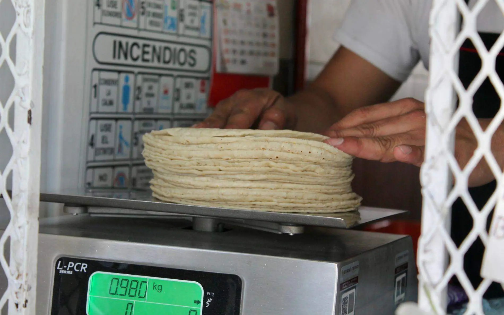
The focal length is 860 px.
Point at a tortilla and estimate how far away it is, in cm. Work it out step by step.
Location: (250, 170)
Endpoints: (146, 159), (351, 181)
Size in pixels = √((351 - 146)² + (181 - 159)²) = 206 px
True size ≈ 14.5 cm
Distance = focal length × true size / size in pixels = 860 × 14.5 / 206 = 60.5 cm
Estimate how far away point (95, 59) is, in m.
0.73
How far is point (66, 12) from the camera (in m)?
0.70
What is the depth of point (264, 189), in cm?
60.1
